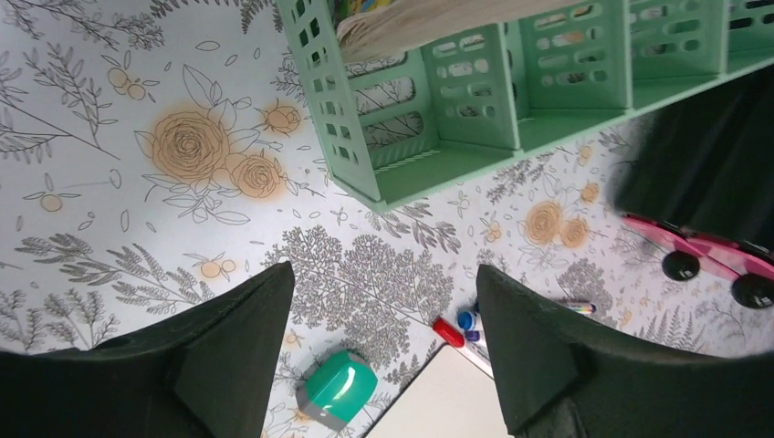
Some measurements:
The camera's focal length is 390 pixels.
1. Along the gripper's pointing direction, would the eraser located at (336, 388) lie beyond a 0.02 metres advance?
Nope
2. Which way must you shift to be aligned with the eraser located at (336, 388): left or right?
left
